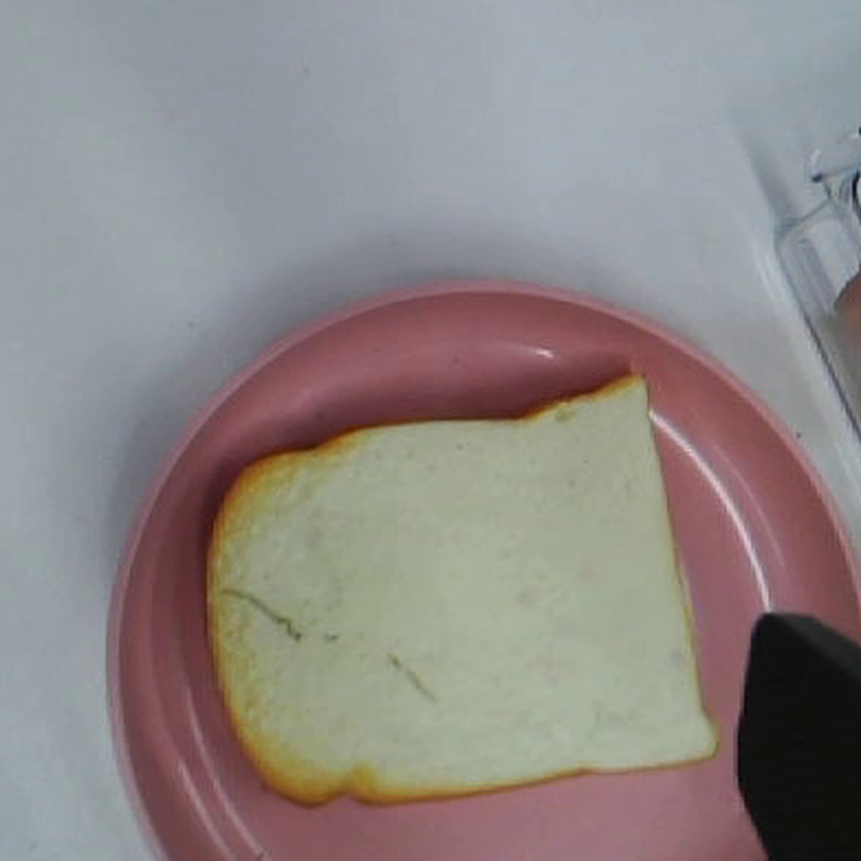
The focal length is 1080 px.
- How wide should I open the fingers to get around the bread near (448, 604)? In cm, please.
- 13.0 cm, roughly.
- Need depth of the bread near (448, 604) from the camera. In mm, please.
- Roughly 297 mm.
